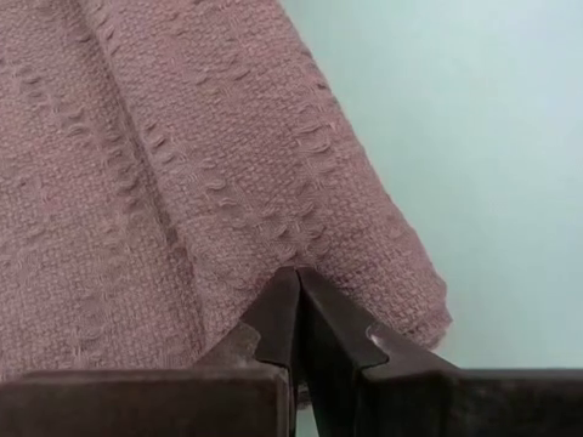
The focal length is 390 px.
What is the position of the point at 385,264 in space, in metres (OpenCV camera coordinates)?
(0.024, 0.012, 0.102)

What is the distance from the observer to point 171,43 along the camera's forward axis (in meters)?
0.117

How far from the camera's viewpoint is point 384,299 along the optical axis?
4.00 inches

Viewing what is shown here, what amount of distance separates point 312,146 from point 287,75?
0.85 inches

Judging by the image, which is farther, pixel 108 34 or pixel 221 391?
pixel 108 34

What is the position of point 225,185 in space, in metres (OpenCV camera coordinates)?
(-0.019, -0.010, 0.112)

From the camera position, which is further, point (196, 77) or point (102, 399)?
point (196, 77)

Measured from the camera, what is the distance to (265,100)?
0.109 m

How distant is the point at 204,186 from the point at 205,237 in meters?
0.015

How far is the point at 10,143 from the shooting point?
12.8 cm

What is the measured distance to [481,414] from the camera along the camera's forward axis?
3.8cm

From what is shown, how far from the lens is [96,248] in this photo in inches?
4.99

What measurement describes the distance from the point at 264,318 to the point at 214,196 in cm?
4.9

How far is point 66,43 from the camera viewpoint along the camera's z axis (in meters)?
0.131

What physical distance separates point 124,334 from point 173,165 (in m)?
0.054

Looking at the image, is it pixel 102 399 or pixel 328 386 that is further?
pixel 328 386

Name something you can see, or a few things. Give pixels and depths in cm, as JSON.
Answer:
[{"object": "cloth", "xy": [292, 231], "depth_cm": 10.9}]

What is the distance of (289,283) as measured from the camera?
9.4 centimetres
